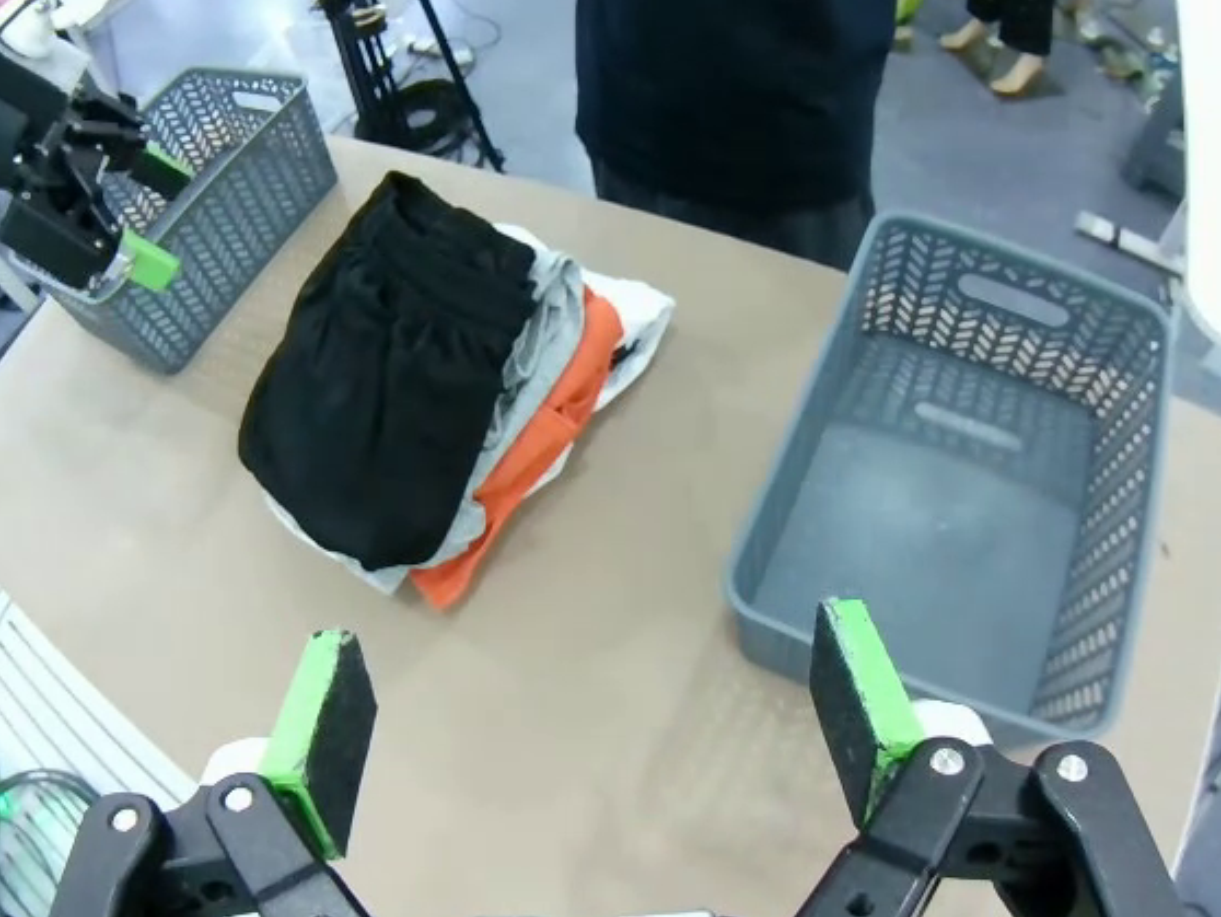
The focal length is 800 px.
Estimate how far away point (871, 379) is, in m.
0.589
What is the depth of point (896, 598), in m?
0.503
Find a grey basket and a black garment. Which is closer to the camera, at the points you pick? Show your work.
Grey basket: at (968, 467), depth ~ 54.4 cm
Black garment: at (366, 423), depth ~ 45.4 cm
Depths: 45.4 < 54.4
Answer: black garment
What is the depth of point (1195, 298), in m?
0.615
